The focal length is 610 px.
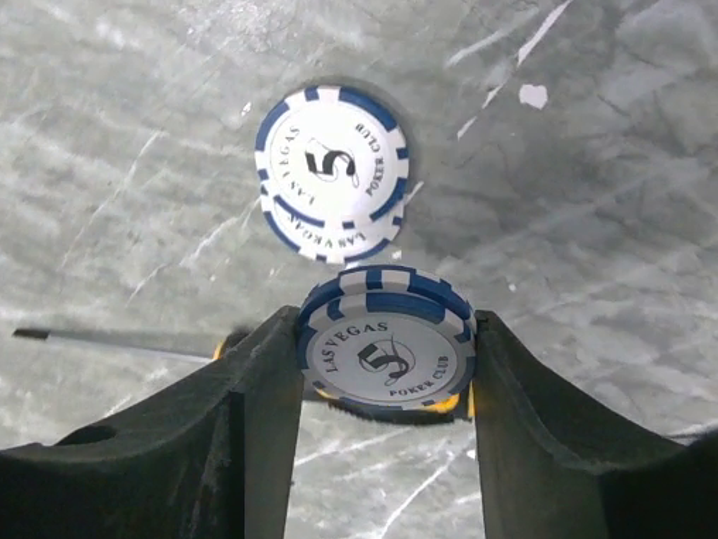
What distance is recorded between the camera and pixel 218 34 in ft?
0.490

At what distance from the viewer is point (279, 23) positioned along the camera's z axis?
145mm

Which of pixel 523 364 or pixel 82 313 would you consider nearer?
pixel 523 364

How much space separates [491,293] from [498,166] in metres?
0.043

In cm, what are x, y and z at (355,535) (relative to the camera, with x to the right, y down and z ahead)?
(-0.1, 11.8, 27.9)

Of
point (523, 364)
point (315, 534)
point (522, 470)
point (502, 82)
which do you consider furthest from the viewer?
point (315, 534)

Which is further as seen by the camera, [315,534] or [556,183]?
[315,534]

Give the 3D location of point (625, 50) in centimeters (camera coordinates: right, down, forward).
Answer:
(6.3, -5.2, 13.7)

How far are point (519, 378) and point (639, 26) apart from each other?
0.297ft

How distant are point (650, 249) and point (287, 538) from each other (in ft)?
0.684

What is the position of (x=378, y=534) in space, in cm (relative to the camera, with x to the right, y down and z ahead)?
(0.9, 11.6, 27.6)

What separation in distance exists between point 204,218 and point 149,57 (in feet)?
0.156

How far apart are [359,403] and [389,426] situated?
3.49 inches

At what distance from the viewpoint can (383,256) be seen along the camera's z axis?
0.184 metres

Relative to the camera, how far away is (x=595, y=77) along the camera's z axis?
0.142 m

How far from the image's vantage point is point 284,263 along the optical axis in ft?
0.624

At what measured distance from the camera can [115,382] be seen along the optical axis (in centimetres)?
23.5

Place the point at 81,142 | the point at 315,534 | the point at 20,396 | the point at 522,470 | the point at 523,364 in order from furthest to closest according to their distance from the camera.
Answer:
the point at 315,534
the point at 20,396
the point at 81,142
the point at 523,364
the point at 522,470

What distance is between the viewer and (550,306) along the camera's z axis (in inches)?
7.31

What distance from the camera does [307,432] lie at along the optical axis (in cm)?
23.8

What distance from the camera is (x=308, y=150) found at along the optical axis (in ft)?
0.519

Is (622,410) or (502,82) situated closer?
(502,82)

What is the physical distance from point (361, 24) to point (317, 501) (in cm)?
19.9
